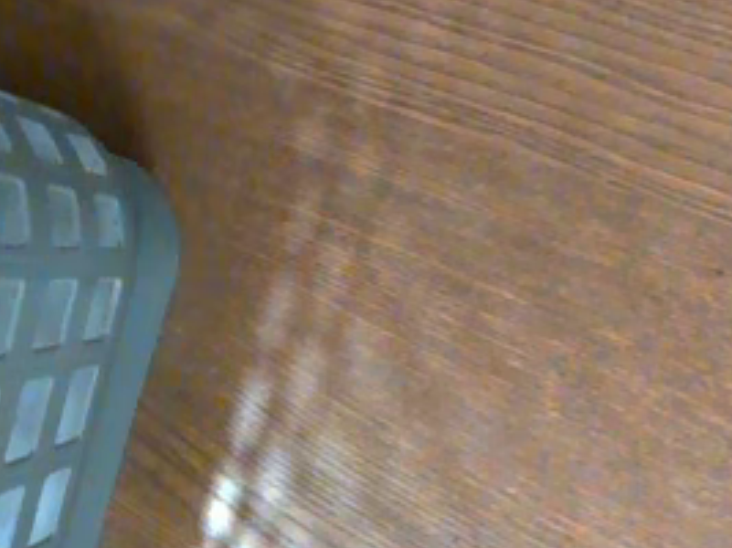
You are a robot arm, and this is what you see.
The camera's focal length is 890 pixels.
Out of the spot at pixel (198, 308) and the spot at pixel (511, 61), closest to the camera is the spot at pixel (511, 61).
The distance from the camera to the spot at pixel (179, 321) is 352 millimetres.
In camera coordinates, the spot at pixel (138, 420) has a depth of 361 millimetres.
The depth of the spot at pixel (522, 173) is 290 millimetres.
By my estimate, the spot at pixel (615, 110) is 276 millimetres from the camera.
Relative to the camera, the spot at pixel (705, 242) sits at a depth of 264 millimetres.
